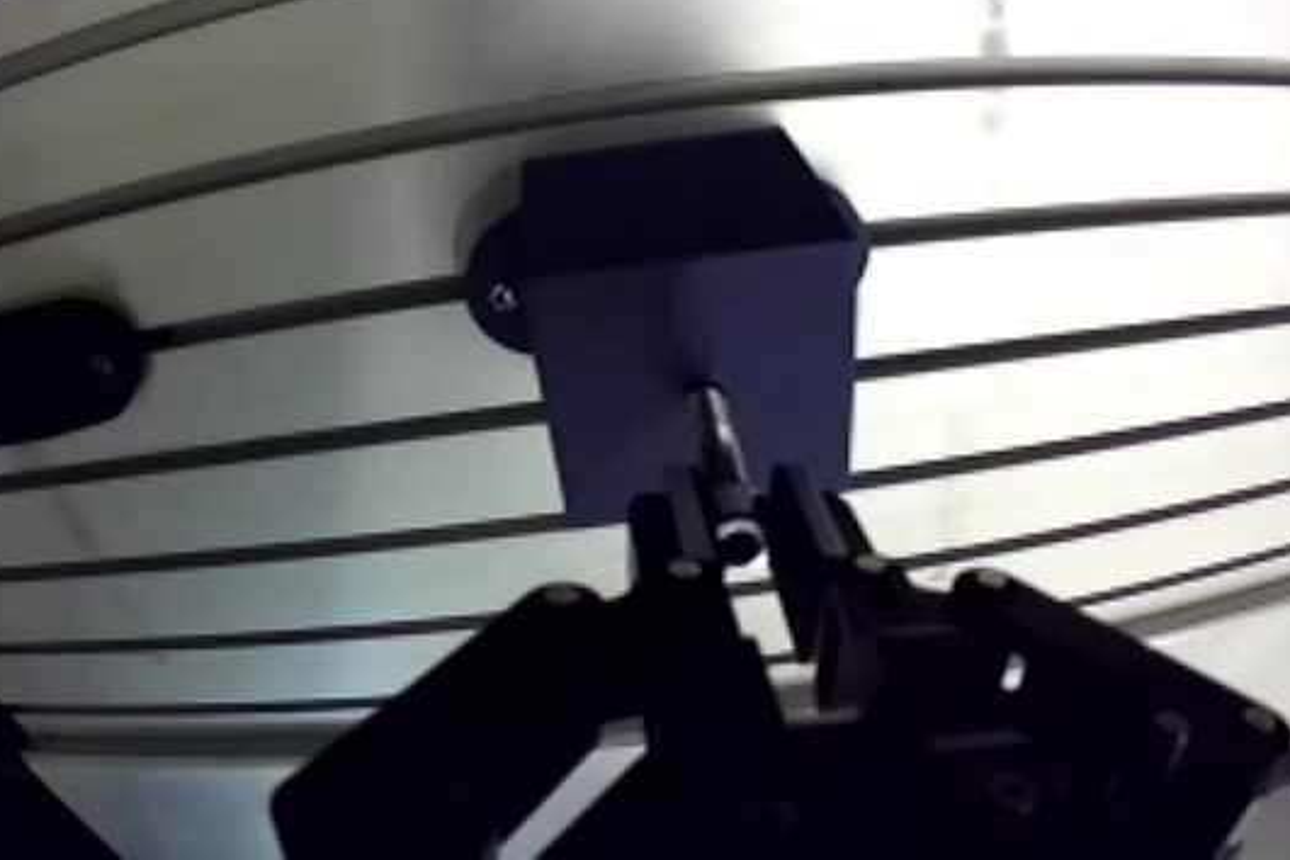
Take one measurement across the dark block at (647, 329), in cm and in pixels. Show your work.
Actual span ≈ 7.3 cm
Opposite edges: (533, 347), (855, 298)
Span in pixels = √((855 - 533)² + (347 - 298)²) = 326 px
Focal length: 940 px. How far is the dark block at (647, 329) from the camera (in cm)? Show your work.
Depth = focal length × actual span / span in pixels = 940 × 7.3 / 326 = 21.0 cm
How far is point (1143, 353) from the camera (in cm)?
29.8
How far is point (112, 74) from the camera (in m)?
0.230
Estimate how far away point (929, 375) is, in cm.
30.2
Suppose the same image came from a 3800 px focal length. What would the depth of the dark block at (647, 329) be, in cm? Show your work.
Depth = focal length × actual span / span in pixels = 3800 × 7.3 / 326 = 85.1 cm
